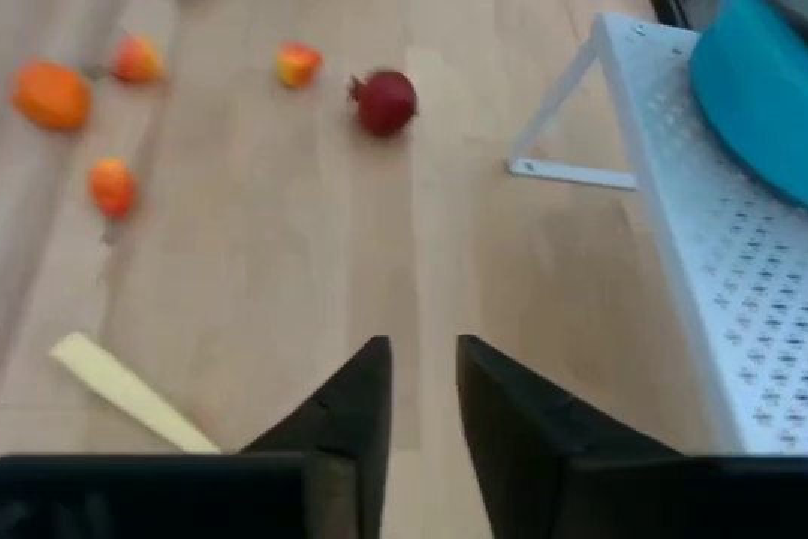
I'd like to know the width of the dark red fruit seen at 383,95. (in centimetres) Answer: 4.6cm.
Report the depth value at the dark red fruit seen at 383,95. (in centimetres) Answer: 35.8cm.
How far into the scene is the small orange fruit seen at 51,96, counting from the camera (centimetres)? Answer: 31.3cm.
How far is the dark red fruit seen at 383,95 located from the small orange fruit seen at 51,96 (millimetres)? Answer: 222mm.
